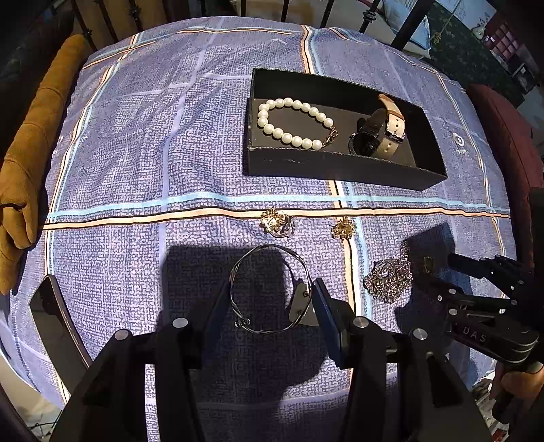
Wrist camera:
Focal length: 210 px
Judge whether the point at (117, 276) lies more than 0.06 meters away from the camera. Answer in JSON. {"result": true}
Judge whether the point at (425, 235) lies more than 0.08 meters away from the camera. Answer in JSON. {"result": true}
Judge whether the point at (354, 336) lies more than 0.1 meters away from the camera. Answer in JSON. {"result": false}
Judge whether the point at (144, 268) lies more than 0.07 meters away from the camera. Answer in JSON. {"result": true}
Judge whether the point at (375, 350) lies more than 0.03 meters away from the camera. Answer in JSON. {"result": true}
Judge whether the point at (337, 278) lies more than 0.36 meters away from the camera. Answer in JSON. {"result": false}
